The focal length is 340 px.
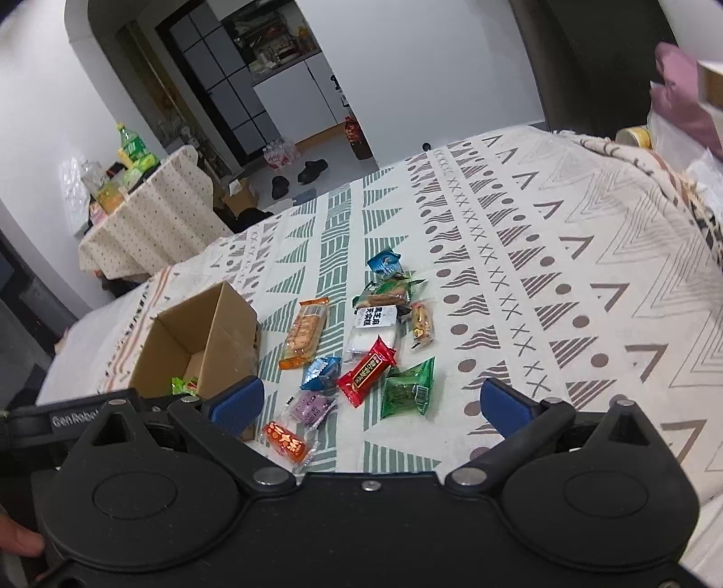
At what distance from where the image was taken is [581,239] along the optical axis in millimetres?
339

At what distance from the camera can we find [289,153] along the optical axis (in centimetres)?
249.1

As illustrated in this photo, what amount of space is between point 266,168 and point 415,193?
257.9 cm

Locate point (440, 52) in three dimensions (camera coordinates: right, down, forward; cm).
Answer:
(31.1, -108.9, 119.0)

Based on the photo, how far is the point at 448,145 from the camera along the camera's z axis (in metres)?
0.633

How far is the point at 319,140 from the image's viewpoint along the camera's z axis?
2614 mm

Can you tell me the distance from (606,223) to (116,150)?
2136mm

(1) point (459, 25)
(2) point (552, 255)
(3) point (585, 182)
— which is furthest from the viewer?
(1) point (459, 25)

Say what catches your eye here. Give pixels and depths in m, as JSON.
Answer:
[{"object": "green packet", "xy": [409, 389], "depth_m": 0.285}, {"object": "box", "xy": [217, 344], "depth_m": 0.356}]

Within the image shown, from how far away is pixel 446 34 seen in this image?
1122mm

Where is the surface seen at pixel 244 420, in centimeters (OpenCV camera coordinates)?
(-4.6, 4.4, 11.0)

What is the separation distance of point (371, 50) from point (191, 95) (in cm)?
246.9

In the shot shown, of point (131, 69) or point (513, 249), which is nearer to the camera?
point (513, 249)

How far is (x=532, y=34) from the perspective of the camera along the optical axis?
462 millimetres

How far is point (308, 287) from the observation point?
0.519 meters

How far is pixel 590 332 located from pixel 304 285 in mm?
413

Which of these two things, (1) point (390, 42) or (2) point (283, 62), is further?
(2) point (283, 62)

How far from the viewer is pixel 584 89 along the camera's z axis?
0.454m
